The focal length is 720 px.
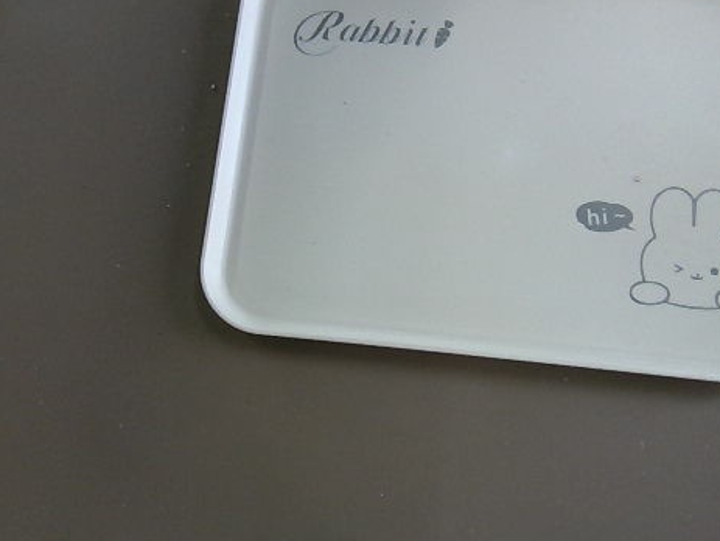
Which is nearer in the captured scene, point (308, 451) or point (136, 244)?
point (308, 451)

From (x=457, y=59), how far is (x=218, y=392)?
0.717ft

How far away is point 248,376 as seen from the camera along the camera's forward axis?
14.45 inches

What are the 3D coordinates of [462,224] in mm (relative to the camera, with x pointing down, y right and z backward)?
(-24, 53, -374)

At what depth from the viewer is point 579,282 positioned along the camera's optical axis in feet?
1.188

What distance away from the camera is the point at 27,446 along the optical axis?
0.368m

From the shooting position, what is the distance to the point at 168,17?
16.39 inches

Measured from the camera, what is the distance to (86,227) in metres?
0.392

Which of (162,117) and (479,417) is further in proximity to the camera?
(162,117)

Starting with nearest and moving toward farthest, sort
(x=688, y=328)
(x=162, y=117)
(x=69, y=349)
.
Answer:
1. (x=688, y=328)
2. (x=69, y=349)
3. (x=162, y=117)

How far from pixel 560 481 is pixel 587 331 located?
74 millimetres

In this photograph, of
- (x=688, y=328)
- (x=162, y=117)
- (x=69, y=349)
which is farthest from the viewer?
(x=162, y=117)

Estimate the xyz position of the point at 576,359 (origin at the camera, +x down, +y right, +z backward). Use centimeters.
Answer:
(4.3, 10.5, -34.7)

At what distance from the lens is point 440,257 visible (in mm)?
371

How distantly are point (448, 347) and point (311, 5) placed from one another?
207mm

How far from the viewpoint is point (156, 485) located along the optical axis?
14.13 inches

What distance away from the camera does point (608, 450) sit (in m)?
0.345

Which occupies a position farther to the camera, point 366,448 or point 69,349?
point 69,349

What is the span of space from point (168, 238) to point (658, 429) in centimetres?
26.8

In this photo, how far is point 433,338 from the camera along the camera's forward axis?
359 mm

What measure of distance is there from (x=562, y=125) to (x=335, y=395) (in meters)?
0.185

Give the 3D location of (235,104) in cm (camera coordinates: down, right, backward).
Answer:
(-8.9, -6.7, -39.0)

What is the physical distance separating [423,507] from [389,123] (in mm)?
200
